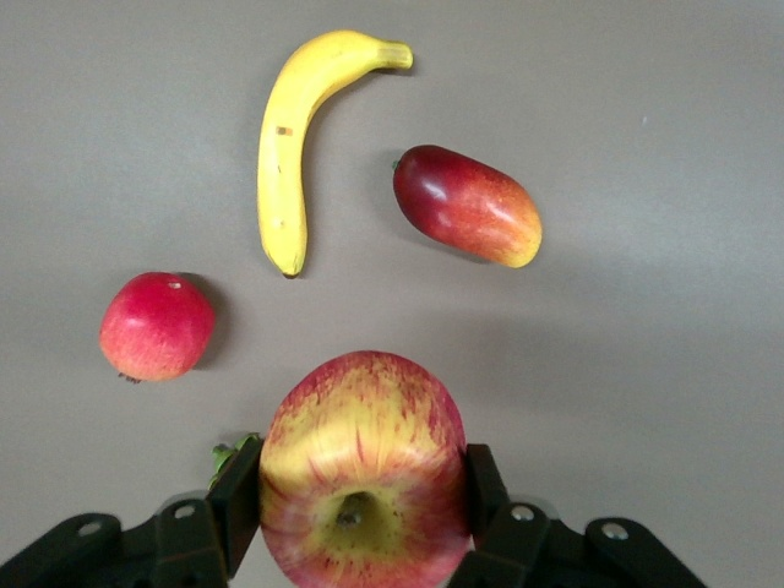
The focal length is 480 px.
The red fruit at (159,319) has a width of 7.1 cm.
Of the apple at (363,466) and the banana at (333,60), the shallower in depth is the apple.
